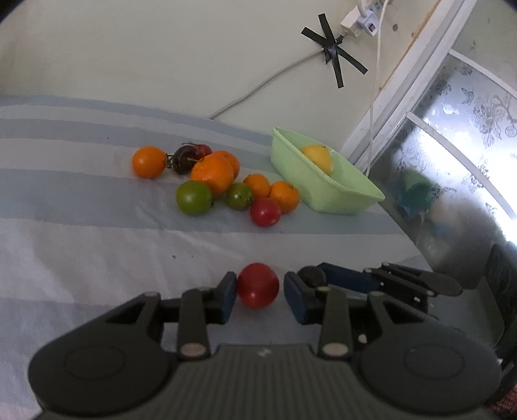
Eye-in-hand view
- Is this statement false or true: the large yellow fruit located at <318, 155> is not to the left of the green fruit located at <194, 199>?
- true
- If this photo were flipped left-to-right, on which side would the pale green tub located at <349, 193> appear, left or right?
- left
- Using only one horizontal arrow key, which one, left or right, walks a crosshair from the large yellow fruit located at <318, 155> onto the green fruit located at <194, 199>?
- left
